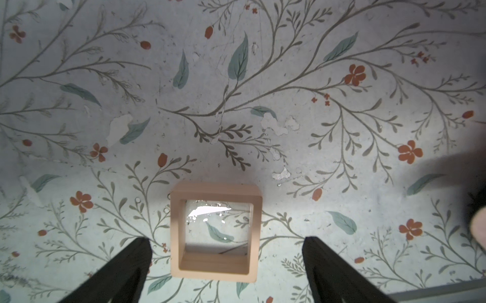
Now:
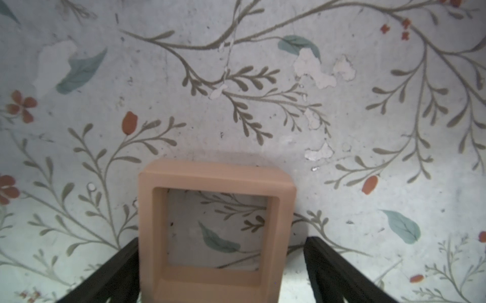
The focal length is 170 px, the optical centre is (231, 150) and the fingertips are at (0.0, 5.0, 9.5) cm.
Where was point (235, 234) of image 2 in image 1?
[230, 229]
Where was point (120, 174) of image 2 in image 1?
[155, 191]
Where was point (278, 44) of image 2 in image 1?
[250, 111]
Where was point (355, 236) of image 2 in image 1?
[311, 230]
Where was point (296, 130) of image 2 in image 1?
[265, 160]
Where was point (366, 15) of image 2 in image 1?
[302, 93]
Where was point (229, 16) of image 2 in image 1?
[221, 97]
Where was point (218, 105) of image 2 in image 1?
[216, 147]
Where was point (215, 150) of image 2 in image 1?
[215, 175]
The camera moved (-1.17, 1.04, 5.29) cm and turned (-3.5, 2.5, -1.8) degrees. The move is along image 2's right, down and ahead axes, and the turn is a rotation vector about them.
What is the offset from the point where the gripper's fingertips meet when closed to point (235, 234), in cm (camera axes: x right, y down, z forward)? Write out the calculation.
In image 1: (230, 229)
Lens distortion: small
With the camera's turn undone = (230, 229) rotated by (3.5, -2.5, 1.8) degrees = (220, 217)
Disparity in y = 217 - 234 = -17 px
Pixels from centre = 217 - 150 = 67 px
Depth = (focal length * move down - pixels from centre * move ahead) / disparity = (170 * 1.04 - 67 * 5.29) / (-17) = (176.8 - 354.43) / (-17) = -177.63 / (-17) = 10.4 cm
Right of the camera ≈ 0.3 cm
Down from the camera ≈ 4.9 cm
From the fingertips = (right, down, depth) - fingertips = (0.3, 4.9, 10.4) - (0.0, 5.0, 9.5) = (0.3, -0.1, 0.9) cm
Between the fingers? maybe
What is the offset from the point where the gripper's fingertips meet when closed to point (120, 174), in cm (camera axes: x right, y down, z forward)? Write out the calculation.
In image 1: (155, 191)
Lens distortion: small
With the camera's turn undone = (155, 191) rotated by (3.5, -2.5, 1.8) degrees = (146, 178)
Disparity in x = 146 - 120 = 26 px
Pixels from centre = 146 - 231 = -85 px
Depth = (focal length * move right - pixels from centre * move ahead) / disparity = (170 * (-1.17) - (-85) * 5.29) / 26 = (-198.9 - (-449.65)) / 26 = 250.75 / 26 = 9.6 cm
Right of the camera = (x - centre x) * depth / focal length = (120 - 231) * 9.6 / 170 = -6.3 cm
Down from the camera = (y - centre y) * depth / focal length = (174 - 150) * 9.6 / 170 = 1.4 cm
From the fingertips = (right, down, depth) - fingertips = (-6.3, 1.4, 9.6) - (0.0, 5.0, 9.5) = (-6.3, -3.6, 0.1) cm
Between the fingers? no
